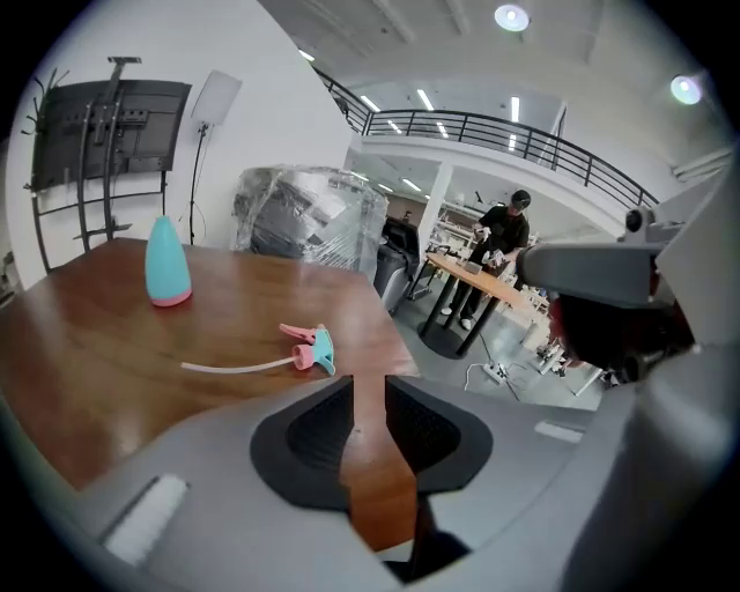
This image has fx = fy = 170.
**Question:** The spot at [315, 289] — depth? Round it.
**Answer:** 0.40 m.

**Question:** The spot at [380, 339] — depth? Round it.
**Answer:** 0.32 m.

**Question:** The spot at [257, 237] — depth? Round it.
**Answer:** 0.64 m.

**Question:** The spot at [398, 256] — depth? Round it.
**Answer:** 1.36 m.

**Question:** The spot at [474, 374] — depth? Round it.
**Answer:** 1.38 m.

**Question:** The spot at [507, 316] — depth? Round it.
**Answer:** 3.10 m.

